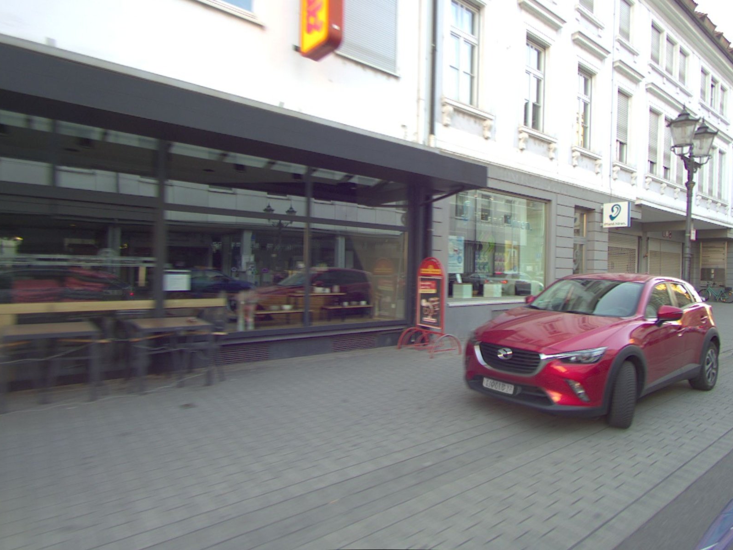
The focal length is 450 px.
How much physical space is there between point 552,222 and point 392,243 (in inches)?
205

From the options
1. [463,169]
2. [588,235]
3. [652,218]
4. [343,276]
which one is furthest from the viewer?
[652,218]

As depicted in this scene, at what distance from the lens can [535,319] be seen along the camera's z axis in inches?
195

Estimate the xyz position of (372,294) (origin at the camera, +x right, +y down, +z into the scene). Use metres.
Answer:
(0.13, 0.40, 9.51)

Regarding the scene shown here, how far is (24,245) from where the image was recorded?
15.8 metres

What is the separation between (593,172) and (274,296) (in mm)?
9757

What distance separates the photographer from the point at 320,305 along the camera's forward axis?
33.1 ft

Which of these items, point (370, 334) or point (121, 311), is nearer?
point (121, 311)

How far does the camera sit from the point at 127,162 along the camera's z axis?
27.6 ft

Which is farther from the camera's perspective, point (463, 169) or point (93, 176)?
point (93, 176)

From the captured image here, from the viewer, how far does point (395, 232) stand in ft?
30.0

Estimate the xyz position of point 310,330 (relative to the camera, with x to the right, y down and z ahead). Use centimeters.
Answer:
(-92, 88, 759)

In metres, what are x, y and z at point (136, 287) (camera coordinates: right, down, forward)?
(-3.00, 0.16, 6.09)

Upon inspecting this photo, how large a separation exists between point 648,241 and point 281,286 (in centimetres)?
1747

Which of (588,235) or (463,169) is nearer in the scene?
(463,169)

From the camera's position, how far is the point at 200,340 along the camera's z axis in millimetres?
6142

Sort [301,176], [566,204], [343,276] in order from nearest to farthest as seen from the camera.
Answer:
1. [301,176]
2. [343,276]
3. [566,204]

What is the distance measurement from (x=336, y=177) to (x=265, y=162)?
5.57 feet

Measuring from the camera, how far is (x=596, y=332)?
4449 millimetres

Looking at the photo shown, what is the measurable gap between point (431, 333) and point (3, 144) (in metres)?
7.75

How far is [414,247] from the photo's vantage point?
8.88 metres

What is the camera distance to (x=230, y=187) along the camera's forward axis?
1017 centimetres

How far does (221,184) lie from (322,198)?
2.40 m
